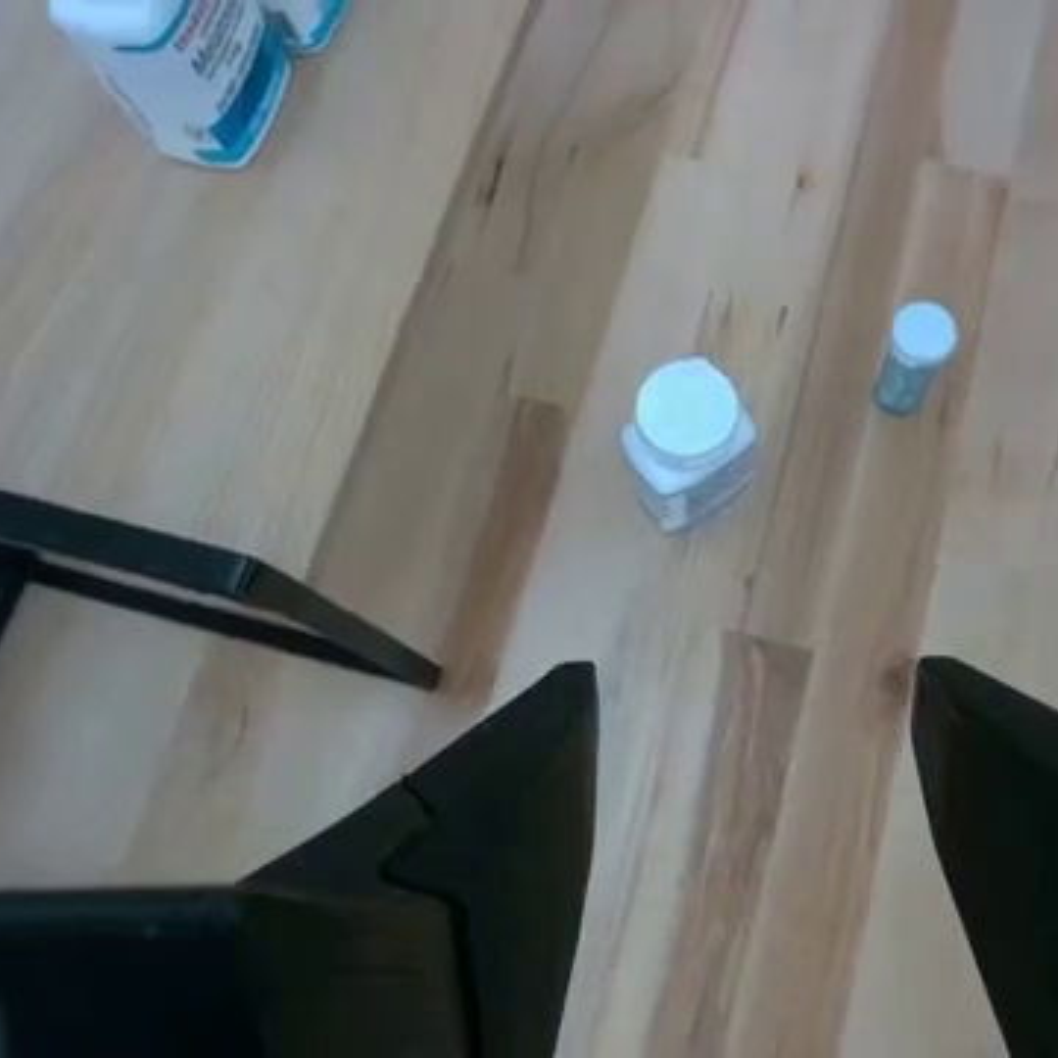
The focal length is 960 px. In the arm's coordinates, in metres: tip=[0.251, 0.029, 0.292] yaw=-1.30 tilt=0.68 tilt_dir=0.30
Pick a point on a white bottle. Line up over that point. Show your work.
White bottle: at (689, 442)
Going straight down, the gripper lands at: (708, 825)
Offset right in the picture: about -0.007 m
Offset up in the picture: about 0.134 m
Picture right, in the arm's axes = (cos(yaw), sin(yaw)) = (cos(-1.30), sin(-1.30)) = (0.267, -0.964)
Picture up, in the arm's axes = (-sin(yaw), cos(yaw)) = (0.964, 0.267)
Move = offset right * picture right + offset up * picture up = -0.007 * (0.267, -0.964) + 0.134 * (0.964, 0.267) = (0.127, 0.043) m
New position = tip + move = (0.251, 0.029) + (0.127, 0.043) = (0.378, 0.072) m
Length of the move = sqrt(0.127^2 + 0.043^2) = 0.134 m
Lined up before the move (within 0.02 m)? 0.134 >= 0.02, so no
